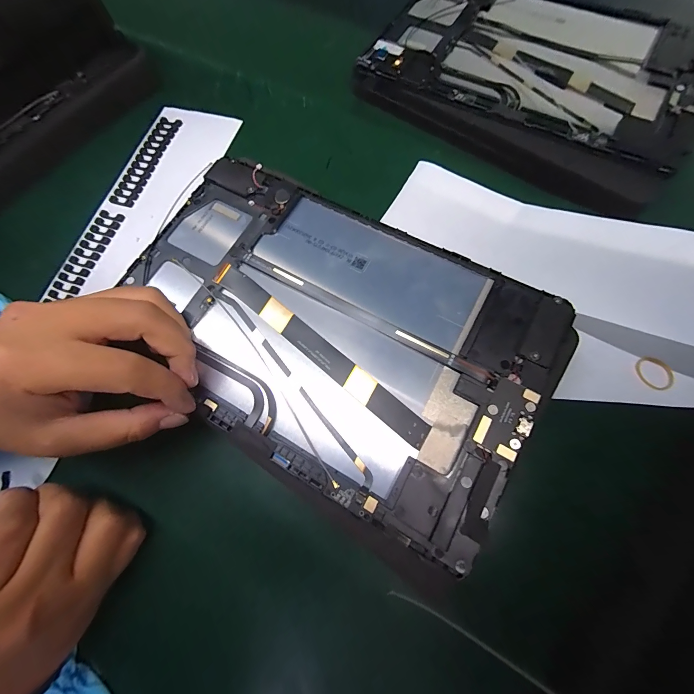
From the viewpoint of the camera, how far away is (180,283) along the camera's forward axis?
19.1 cm

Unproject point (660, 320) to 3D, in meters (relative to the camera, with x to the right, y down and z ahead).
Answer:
(0.164, -0.014, 0.166)

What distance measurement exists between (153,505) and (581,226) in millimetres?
327

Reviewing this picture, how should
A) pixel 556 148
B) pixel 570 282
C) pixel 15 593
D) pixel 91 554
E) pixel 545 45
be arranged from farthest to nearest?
1. pixel 545 45
2. pixel 556 148
3. pixel 570 282
4. pixel 91 554
5. pixel 15 593

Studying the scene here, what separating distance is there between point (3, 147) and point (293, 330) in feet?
0.904

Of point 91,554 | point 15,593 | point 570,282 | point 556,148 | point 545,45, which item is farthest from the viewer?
point 545,45

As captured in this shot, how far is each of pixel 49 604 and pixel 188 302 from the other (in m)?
0.148

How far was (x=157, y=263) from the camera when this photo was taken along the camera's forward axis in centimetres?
19.8

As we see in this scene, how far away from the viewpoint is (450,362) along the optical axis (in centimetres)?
16.4

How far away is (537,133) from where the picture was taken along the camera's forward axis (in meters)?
0.226

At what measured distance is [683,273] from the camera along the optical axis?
173 mm

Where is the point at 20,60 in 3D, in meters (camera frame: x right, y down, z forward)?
(-0.233, -0.204, 0.226)

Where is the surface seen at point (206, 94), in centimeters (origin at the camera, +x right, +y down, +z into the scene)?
(-12.5, -22.6, 28.3)

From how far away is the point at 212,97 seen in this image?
280 millimetres

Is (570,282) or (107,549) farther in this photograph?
(570,282)

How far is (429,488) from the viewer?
5.79 inches

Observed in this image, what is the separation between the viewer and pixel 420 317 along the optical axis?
178 mm

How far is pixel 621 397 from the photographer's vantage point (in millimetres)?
179

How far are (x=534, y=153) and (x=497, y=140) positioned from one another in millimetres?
28

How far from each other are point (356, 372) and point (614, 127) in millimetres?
252

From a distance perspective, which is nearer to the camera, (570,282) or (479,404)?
(479,404)

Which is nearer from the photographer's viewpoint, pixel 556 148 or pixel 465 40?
pixel 556 148

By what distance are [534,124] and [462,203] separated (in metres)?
0.078
